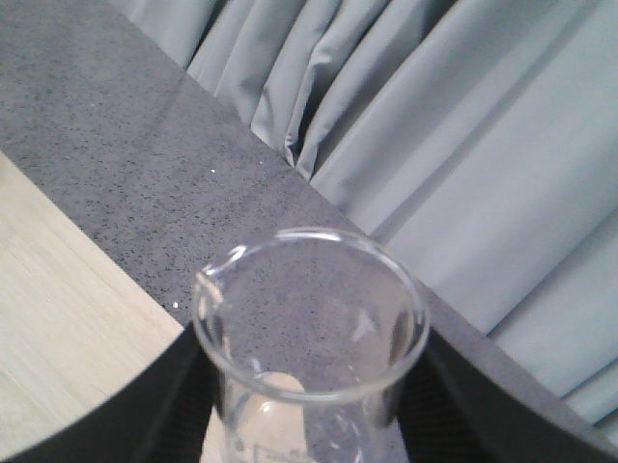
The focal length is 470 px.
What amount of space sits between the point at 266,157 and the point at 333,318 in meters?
0.493

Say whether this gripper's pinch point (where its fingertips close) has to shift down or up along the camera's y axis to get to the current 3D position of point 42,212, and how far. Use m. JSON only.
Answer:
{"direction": "up", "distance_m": 0.038}

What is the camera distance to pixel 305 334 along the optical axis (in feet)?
0.418

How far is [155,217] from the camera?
15.85 inches

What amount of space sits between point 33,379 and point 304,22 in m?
0.452

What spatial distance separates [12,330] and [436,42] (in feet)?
1.480

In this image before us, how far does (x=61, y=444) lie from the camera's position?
65mm

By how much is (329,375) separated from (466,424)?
2.84 inches

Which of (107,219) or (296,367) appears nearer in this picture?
(296,367)

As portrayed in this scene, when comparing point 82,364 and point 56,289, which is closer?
point 82,364

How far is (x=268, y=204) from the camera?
523mm

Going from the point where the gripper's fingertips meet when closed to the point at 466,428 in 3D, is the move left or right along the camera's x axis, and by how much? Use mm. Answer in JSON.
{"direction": "right", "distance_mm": 22}

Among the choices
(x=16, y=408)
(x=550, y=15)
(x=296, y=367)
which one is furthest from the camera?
(x=550, y=15)

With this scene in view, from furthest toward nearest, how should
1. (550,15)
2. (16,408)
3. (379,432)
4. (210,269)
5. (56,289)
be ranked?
(550,15)
(379,432)
(56,289)
(16,408)
(210,269)

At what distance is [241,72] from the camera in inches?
23.71

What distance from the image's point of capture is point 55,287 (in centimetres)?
28.3

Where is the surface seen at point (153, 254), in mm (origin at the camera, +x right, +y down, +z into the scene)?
(-124, 26, 370)

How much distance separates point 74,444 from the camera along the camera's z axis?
0.213 ft

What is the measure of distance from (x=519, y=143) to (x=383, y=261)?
0.481m

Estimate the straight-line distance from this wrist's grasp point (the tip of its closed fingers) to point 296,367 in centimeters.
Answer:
2.9

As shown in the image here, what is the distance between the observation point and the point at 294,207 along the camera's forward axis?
1.800 ft

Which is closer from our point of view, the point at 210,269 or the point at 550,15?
the point at 210,269

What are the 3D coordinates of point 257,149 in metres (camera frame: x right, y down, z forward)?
(-0.070, -0.091, 0.599)

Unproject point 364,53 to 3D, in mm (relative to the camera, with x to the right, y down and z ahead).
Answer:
(57, -185, 524)

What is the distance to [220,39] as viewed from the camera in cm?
60.8

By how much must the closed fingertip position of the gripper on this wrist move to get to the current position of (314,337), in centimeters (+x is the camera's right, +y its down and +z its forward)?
(0.0, 0.0, 1.2)

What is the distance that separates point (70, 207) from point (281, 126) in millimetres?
307
